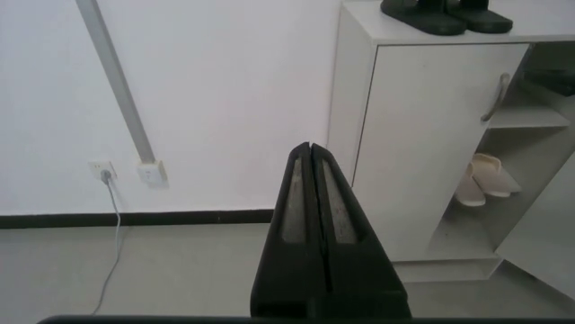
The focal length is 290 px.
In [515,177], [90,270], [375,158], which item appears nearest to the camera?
[375,158]

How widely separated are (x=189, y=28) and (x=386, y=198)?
0.49 m

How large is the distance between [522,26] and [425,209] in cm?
32.6

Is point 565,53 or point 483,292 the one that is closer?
point 565,53

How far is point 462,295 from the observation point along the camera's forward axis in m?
0.73

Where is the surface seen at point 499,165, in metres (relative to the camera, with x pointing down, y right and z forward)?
(-0.004, 0.474, 0.641)

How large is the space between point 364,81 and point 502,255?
0.57 metres

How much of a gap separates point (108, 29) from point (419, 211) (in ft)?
2.25

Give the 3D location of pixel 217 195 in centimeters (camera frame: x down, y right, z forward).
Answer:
(8.0, -18.8, 80.7)

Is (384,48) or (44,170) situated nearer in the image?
(384,48)

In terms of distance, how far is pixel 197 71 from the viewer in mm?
595

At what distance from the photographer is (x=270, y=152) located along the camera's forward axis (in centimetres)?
72.5

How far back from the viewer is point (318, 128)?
68.5cm

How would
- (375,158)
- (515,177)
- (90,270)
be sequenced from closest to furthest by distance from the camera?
1. (375,158)
2. (515,177)
3. (90,270)

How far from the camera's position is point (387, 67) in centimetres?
37.6

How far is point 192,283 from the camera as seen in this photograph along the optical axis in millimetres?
746

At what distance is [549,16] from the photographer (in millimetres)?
445

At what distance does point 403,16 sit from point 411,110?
0.13 metres

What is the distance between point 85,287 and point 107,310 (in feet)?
0.32

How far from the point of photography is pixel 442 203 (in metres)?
0.56

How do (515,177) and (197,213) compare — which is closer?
(515,177)

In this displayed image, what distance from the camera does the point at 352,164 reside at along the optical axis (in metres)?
0.47

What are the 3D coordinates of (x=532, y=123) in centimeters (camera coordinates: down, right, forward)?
(-7.7, 43.9, 51.2)
